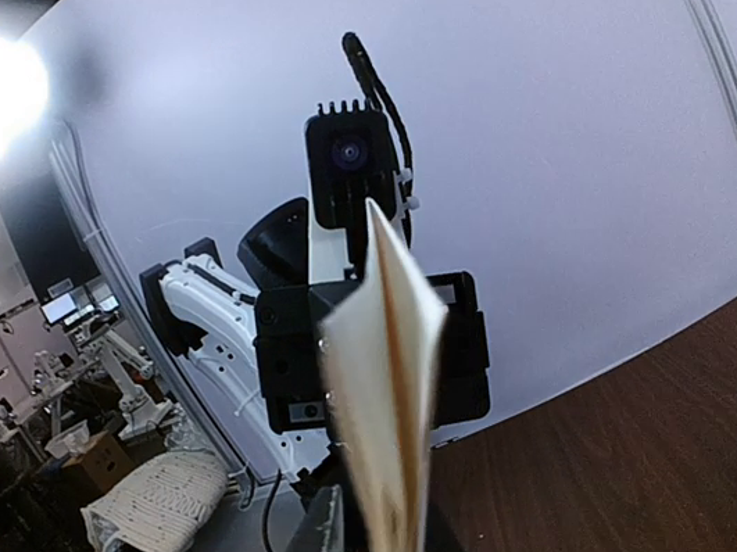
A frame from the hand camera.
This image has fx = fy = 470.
the spot at pixel column 254, row 491 depth (from camera): 30.1 inches
the spot at pixel column 496, row 526 depth estimate: 18.7 inches
farther one between the spot at pixel column 133, row 179 and the spot at pixel column 90, row 488: the spot at pixel column 90, row 488
